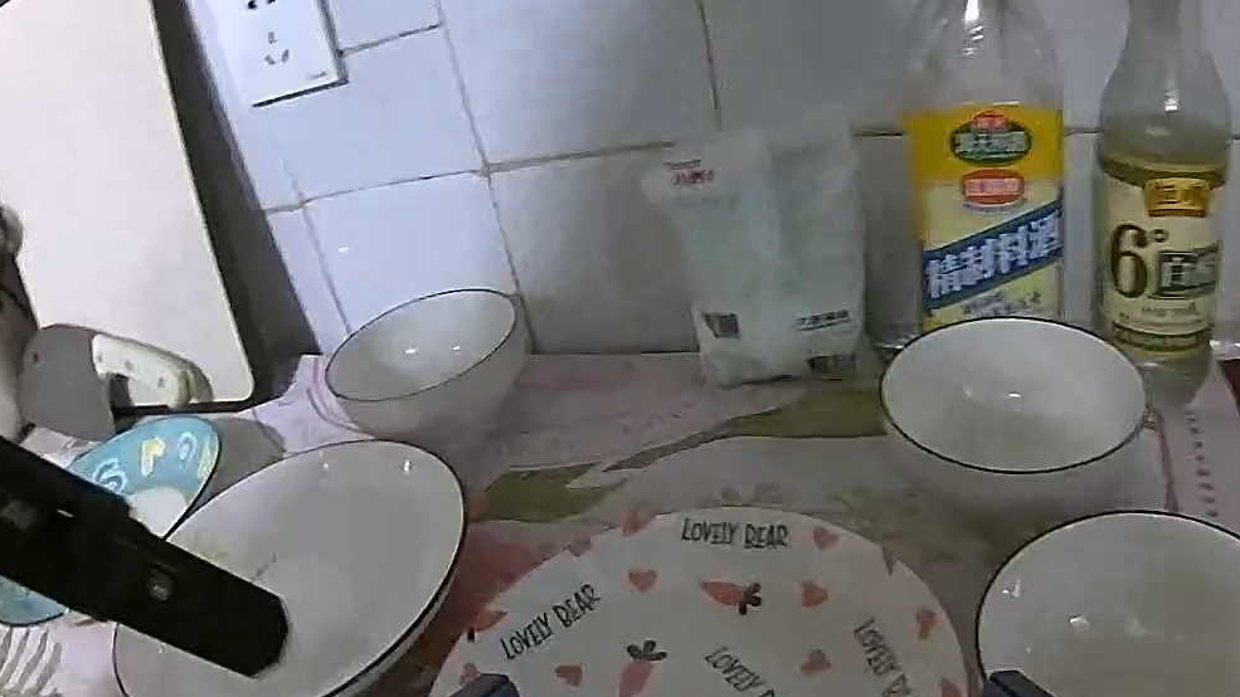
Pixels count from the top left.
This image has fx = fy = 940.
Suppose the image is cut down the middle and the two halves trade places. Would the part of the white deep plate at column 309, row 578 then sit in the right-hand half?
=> yes
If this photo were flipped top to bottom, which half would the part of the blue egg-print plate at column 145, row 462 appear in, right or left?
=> left
